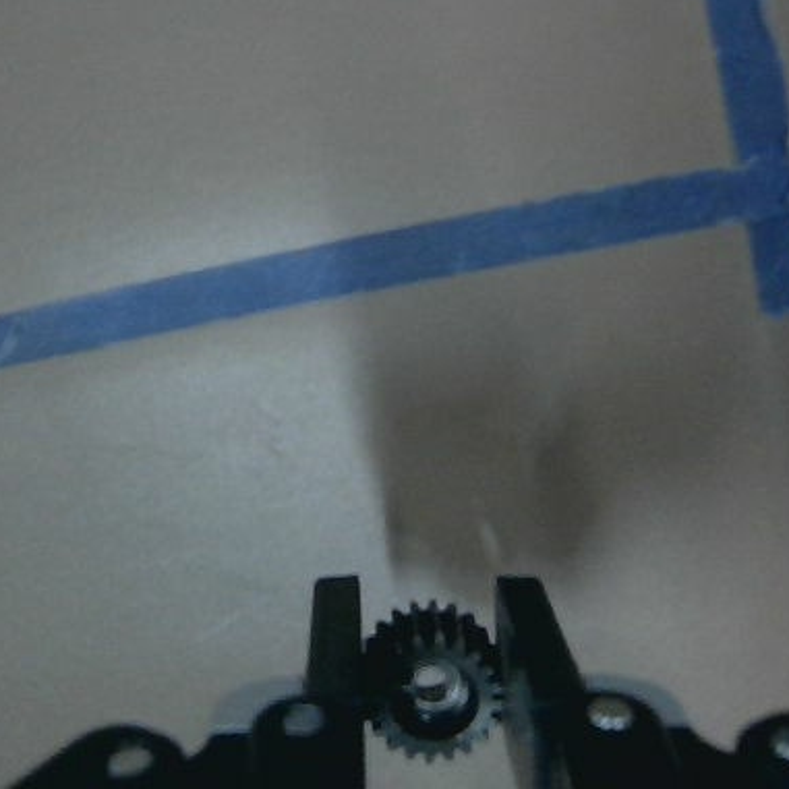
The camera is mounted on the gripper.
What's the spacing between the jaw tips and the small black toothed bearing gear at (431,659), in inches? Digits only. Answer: 0.7
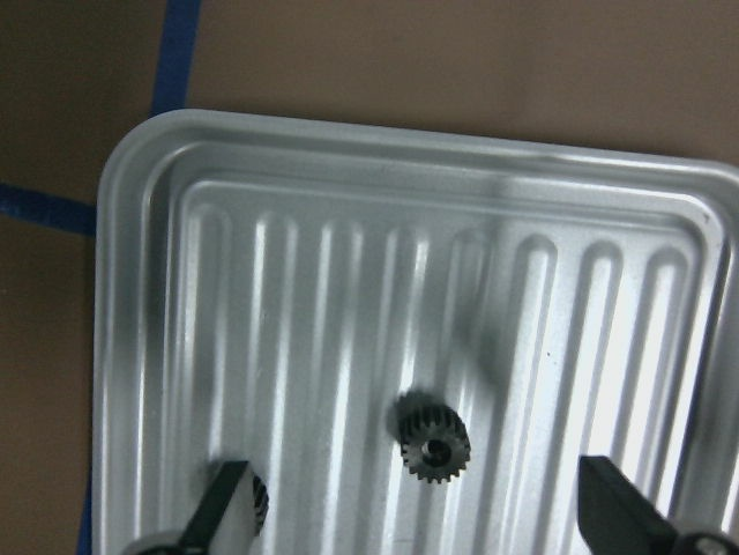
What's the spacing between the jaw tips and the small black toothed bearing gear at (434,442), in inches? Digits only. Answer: 0.5
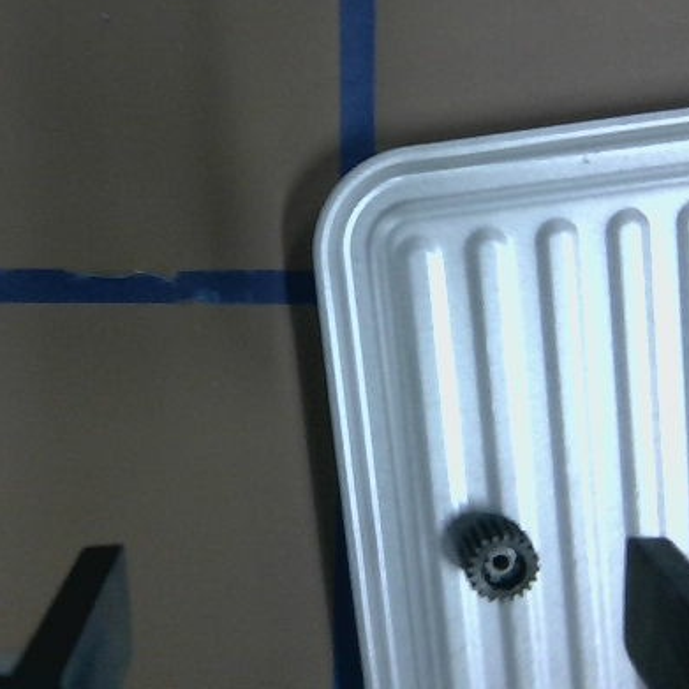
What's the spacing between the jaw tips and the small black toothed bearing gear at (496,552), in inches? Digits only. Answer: 3.7
